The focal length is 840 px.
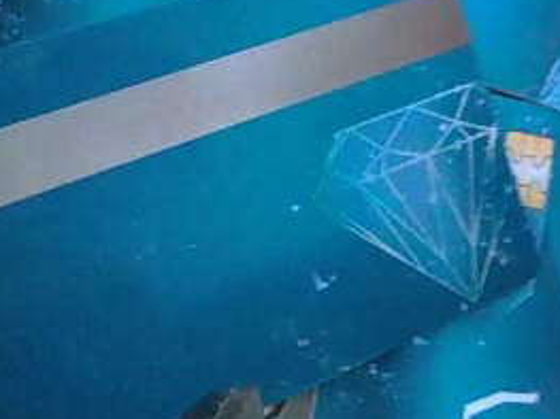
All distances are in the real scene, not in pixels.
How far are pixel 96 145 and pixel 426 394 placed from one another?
57mm

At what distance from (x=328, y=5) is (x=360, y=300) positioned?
0.041 meters

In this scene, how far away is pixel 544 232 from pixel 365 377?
0.034 meters

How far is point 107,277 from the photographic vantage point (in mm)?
109

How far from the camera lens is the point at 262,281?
113 millimetres

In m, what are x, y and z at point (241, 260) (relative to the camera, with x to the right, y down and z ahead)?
(-0.005, 0.006, 0.112)

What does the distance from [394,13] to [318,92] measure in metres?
0.016

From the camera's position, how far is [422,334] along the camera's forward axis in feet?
0.392

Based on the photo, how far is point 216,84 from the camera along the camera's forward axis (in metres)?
0.109

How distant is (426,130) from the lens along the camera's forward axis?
116 millimetres

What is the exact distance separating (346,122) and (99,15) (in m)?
0.034

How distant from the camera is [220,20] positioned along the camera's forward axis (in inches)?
4.27

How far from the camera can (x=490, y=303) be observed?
12.2 centimetres

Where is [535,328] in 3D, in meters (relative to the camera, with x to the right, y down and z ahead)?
(0.039, 0.018, 0.124)

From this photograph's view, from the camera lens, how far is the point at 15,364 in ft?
0.353

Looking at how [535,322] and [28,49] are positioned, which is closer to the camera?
[28,49]

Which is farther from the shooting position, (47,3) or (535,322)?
(535,322)

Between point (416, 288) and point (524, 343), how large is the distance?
0.021 m

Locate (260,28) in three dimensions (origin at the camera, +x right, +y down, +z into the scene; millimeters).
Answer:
(-2, -24, 110)

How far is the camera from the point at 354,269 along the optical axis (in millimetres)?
116
